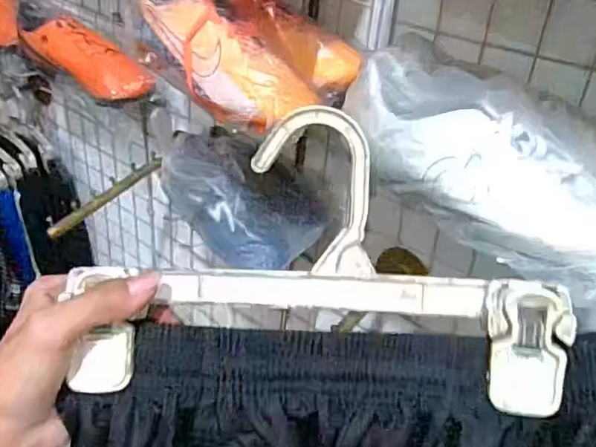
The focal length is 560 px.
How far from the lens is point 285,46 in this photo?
1.741 feet

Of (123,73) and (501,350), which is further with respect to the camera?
(123,73)

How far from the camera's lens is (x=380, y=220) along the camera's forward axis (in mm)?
689

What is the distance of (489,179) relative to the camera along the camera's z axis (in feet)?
1.31

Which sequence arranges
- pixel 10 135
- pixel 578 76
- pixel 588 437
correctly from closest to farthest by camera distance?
pixel 588 437
pixel 578 76
pixel 10 135

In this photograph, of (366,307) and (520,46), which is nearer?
(366,307)

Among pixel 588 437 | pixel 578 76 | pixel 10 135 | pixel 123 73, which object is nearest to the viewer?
pixel 588 437

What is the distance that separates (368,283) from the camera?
286 millimetres

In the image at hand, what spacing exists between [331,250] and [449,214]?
16.7cm

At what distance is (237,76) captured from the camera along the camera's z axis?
504 mm

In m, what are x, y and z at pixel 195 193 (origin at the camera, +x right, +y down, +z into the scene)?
(-0.118, -0.035, 0.653)

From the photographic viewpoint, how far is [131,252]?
114.2 centimetres

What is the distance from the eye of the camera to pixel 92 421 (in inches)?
11.05

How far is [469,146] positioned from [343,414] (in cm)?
22.1

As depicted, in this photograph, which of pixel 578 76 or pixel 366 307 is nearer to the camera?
pixel 366 307

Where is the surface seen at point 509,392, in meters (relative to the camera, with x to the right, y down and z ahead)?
(0.100, 0.080, 0.267)

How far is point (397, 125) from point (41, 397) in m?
0.30

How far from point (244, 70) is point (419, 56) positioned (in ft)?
0.50

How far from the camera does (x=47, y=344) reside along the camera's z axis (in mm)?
256

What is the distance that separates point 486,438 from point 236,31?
1.320 ft

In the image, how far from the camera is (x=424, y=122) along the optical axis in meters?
0.42

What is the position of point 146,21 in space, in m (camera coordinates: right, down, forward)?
(-0.149, -0.198, 0.555)

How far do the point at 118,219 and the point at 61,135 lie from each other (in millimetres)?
209
